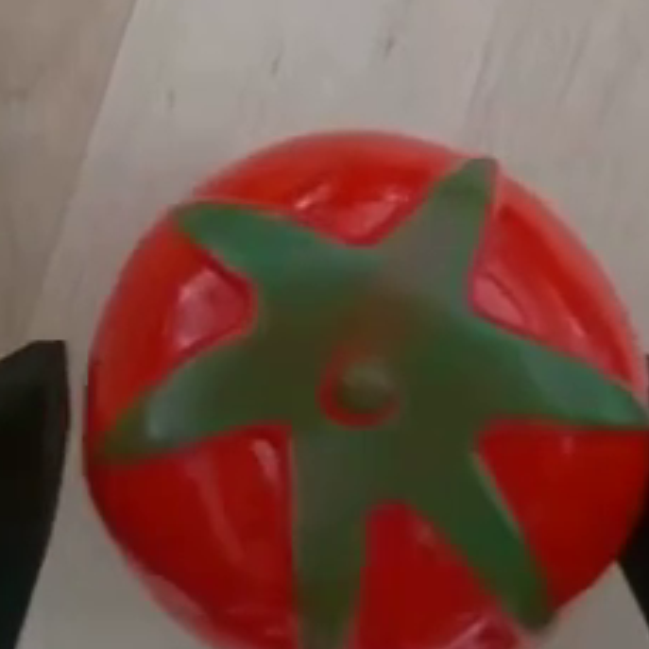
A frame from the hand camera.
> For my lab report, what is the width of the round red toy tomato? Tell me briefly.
The width of the round red toy tomato is 4.7 cm.
